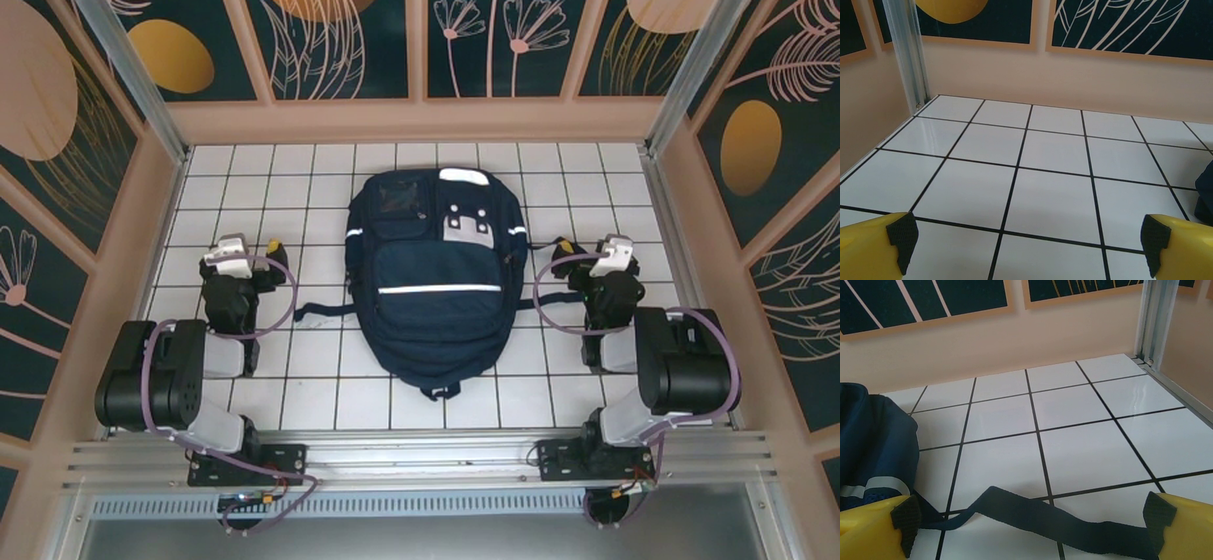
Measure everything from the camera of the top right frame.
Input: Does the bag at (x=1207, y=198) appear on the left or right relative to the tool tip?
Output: I'm going with right.
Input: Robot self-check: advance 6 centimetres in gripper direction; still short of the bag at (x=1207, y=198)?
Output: Yes
